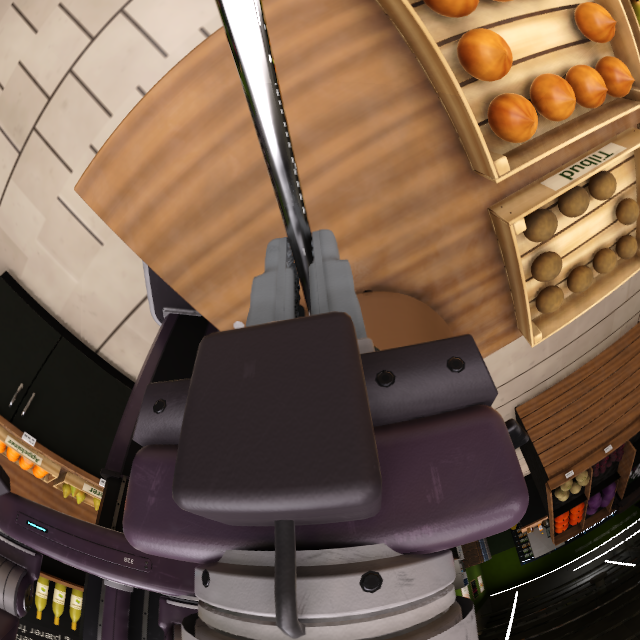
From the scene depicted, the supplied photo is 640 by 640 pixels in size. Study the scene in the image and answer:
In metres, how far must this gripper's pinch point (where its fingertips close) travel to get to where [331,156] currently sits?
0.25

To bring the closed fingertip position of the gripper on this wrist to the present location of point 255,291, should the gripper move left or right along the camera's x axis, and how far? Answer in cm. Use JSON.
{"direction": "left", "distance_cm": 1.8}

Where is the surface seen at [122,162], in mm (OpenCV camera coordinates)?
(-263, -209, 307)

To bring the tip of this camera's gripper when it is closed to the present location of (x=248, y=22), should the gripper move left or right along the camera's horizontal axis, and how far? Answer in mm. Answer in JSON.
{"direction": "left", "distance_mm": 18}

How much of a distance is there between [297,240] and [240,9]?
108mm

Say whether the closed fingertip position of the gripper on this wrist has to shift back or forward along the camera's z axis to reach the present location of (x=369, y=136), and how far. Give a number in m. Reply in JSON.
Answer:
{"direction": "forward", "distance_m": 0.169}

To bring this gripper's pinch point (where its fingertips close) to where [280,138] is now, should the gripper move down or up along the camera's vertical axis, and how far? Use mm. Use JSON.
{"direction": "up", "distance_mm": 40}

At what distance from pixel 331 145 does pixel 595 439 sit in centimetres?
270.2

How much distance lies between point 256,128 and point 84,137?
1.30 m

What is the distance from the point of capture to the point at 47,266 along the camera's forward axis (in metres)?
1.10

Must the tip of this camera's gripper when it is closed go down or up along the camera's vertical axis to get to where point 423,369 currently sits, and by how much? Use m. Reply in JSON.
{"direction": "down", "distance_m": 0.045}

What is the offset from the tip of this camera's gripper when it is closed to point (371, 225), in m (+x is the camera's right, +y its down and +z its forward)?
(0.079, -0.097, 0.246)

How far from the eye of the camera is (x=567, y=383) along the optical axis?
1977 millimetres

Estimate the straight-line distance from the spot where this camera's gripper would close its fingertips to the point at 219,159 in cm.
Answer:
26.7

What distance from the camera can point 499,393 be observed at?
2028 mm

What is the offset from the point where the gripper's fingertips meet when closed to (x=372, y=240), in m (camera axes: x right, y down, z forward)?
(0.082, -0.079, 0.260)

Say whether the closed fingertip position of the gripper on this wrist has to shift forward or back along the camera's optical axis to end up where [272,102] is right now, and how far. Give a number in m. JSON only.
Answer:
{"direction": "back", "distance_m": 0.060}

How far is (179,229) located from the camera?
0.38 m

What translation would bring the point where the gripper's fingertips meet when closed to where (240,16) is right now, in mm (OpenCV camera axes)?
(-21, -75, -88)

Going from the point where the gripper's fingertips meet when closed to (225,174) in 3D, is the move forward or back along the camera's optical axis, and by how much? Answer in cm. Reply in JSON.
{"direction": "forward", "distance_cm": 18.6}
